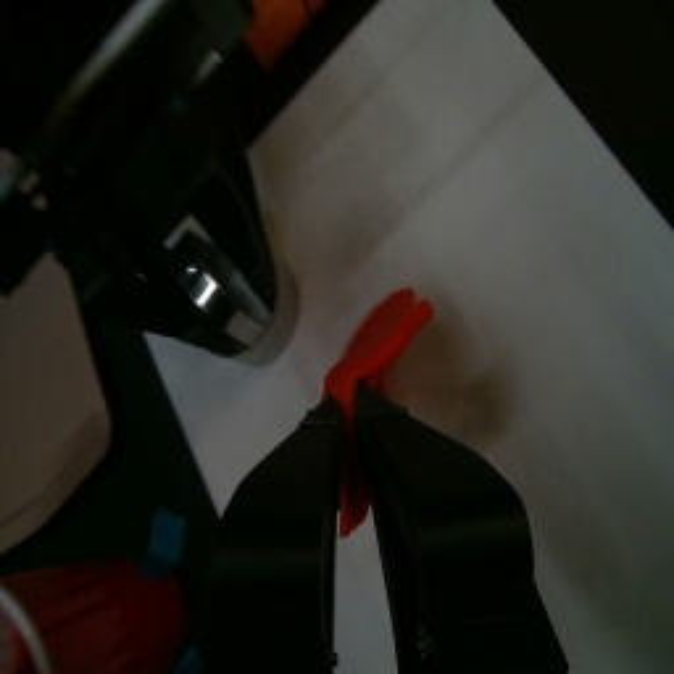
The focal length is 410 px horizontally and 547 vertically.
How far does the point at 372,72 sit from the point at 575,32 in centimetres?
12.9

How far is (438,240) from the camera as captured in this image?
25.5cm

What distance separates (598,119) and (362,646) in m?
0.272

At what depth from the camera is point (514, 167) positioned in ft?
0.805

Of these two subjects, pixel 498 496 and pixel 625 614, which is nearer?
pixel 498 496

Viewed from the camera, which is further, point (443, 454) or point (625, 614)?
point (625, 614)

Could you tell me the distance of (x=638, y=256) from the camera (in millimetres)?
219

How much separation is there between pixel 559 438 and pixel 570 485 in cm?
1.9

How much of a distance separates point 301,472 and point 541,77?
0.254 meters

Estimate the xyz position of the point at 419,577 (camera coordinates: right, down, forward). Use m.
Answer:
(0.015, 0.031, 0.072)

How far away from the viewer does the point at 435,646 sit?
66 millimetres

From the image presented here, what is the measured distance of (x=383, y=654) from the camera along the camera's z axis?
233 mm

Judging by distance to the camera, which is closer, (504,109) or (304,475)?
(304,475)

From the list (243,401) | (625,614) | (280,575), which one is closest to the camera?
(280,575)

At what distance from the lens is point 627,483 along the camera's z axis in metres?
0.208

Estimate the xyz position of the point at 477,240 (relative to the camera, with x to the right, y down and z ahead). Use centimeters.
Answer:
(8.5, -4.4, 24.7)

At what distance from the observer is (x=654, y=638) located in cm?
19.9

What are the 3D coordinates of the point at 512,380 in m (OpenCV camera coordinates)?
(0.100, 0.018, 0.234)

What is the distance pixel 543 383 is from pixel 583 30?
0.553 ft

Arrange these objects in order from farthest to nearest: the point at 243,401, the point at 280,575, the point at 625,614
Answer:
the point at 243,401, the point at 625,614, the point at 280,575

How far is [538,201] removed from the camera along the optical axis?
23.9cm

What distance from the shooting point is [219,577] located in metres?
0.070

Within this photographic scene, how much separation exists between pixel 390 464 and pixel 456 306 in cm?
17.2
